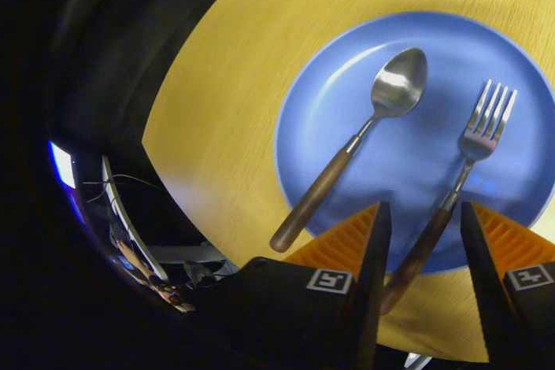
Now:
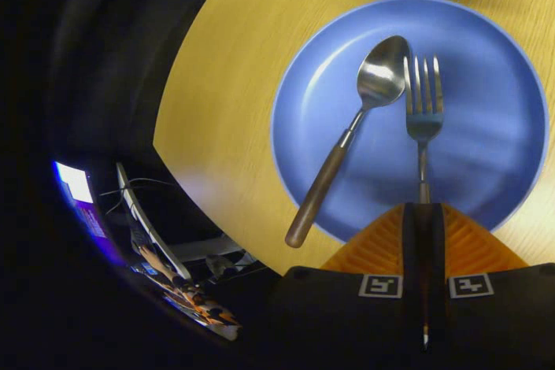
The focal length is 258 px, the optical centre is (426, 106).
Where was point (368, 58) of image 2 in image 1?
[385, 68]
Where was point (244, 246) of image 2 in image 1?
[226, 255]
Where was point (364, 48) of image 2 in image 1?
[381, 58]
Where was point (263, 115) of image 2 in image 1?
[265, 120]
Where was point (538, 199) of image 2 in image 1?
[550, 215]
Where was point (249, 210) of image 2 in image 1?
[239, 219]
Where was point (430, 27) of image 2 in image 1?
[448, 41]
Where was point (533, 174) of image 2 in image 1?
[548, 187]
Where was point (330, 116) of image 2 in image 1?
[339, 124]
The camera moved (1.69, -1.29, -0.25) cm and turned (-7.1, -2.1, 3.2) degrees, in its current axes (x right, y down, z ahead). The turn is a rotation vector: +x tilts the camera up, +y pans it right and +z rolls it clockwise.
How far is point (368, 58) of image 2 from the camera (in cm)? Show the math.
In image 1: (385, 68)
Lens distortion: too large to triangulate
Depth ≈ 18.7 cm
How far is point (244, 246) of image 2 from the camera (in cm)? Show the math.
In image 1: (226, 255)
Lens distortion: too large to triangulate
Depth ≈ 20.6 cm
